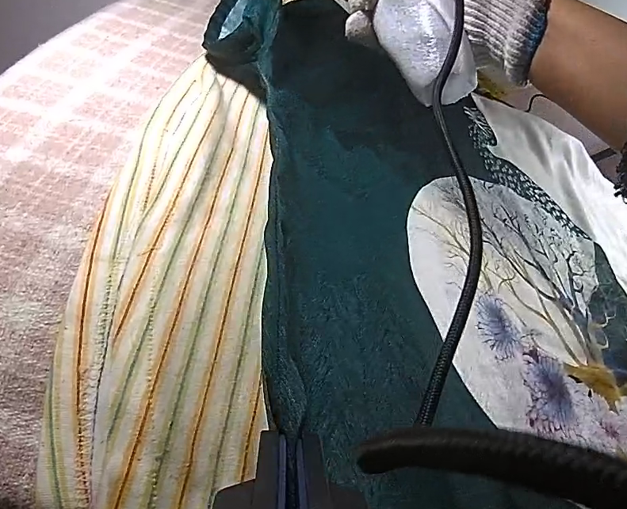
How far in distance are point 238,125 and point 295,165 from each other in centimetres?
4.3

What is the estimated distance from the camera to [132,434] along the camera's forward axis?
0.137 metres

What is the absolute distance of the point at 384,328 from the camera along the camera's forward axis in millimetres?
214

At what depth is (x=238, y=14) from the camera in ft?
1.055

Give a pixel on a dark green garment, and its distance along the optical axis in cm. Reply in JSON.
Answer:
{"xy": [338, 260], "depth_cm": 23.4}

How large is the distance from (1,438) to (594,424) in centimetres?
29.1

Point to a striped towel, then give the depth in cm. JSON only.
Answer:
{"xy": [156, 323], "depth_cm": 16.9}

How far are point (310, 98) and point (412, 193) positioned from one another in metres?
0.103

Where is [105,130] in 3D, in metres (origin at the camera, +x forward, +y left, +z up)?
(0.237, 0.109, 0.069)

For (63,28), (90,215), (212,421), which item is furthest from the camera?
(63,28)

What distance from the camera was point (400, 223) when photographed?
0.281 metres

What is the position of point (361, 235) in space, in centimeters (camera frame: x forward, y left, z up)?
(25.6, -2.5, 1.0)

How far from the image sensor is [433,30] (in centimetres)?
24.1

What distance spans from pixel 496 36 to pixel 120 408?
0.249 m

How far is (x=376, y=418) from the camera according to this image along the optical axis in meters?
0.179

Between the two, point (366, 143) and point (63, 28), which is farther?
point (63, 28)

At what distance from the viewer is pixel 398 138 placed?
362 millimetres

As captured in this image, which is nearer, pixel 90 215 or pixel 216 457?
pixel 216 457

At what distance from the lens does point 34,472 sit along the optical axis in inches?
4.61
